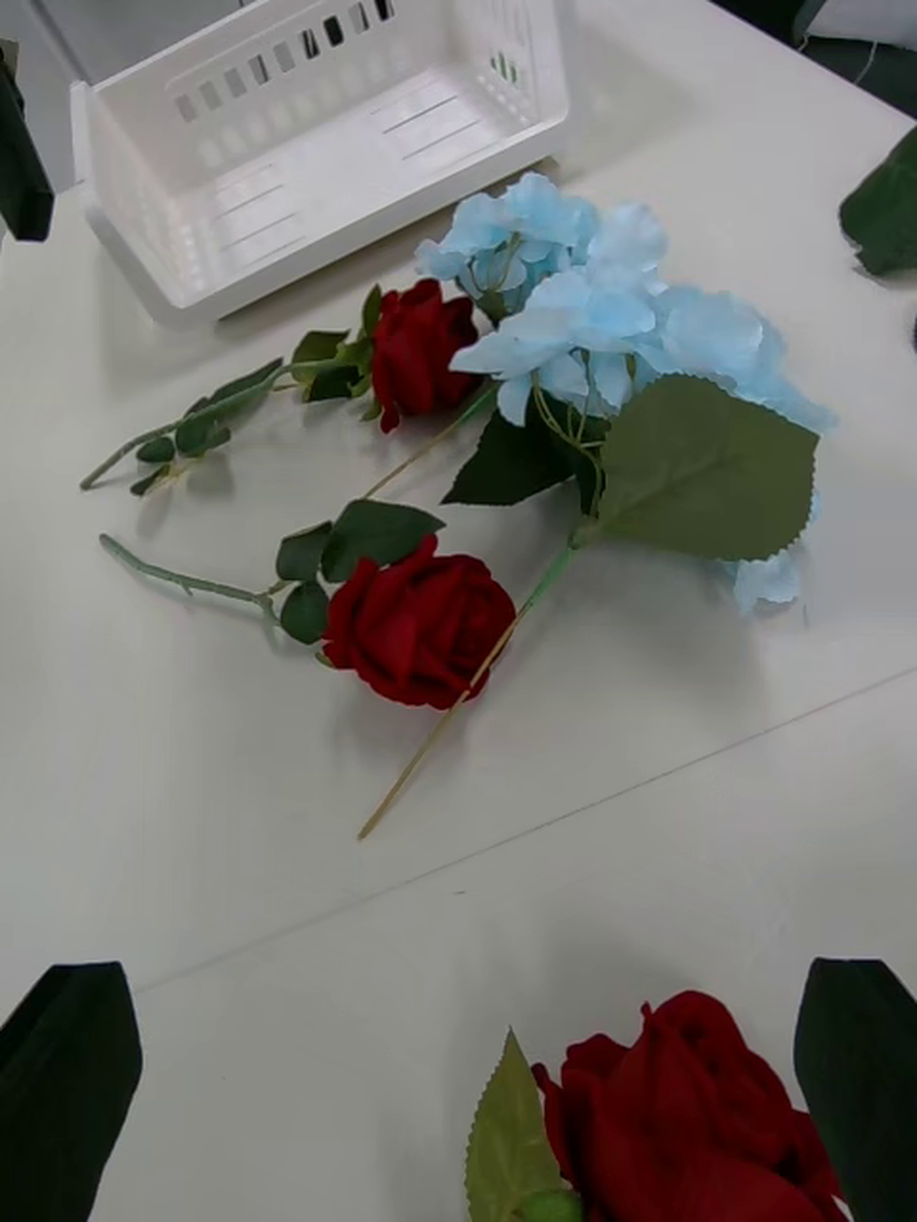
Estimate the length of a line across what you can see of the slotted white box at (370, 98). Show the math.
Physical size ≈ 34.7 cm
Edges: (93, 226), (559, 13)
Size in pixels = sqrt((559 - 93)^2 + (226 - 13)^2) = 512 px
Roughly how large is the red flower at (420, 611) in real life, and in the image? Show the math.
Physical size ≈ 7.0 cm
Edges: (370, 685), (459, 556)
Size in pixels = sqrt((459 - 370)^2 + (685 - 556)^2) = 157 px
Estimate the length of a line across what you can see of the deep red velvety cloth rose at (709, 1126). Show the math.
Physical size ≈ 7.1 cm
Edges: (568, 1179), (788, 1097)
Size in pixels = sqrt((788 - 568)^2 + (1179 - 1097)^2) = 235 px
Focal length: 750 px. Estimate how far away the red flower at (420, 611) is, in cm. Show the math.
Distance from the camera = focal length * physical size / size in pixels = 750 * 7.0 / 157 = 33.4 cm
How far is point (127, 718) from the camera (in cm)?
42.0
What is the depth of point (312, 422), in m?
0.508
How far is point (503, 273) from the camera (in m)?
0.417
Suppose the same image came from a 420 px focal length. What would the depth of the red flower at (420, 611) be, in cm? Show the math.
Distance from the camera = focal length * physical size / size in pixels = 420 * 7.0 / 157 = 18.7 cm
